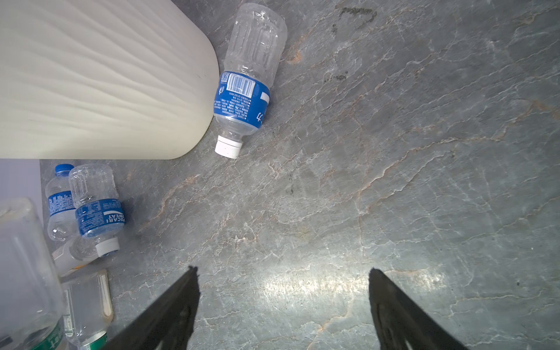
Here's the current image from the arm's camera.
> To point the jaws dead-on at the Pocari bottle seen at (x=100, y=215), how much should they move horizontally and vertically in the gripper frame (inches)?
left 12.6, down 5.5
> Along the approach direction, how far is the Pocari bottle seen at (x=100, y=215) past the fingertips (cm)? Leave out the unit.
21.7
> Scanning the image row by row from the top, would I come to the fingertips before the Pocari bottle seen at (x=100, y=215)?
no
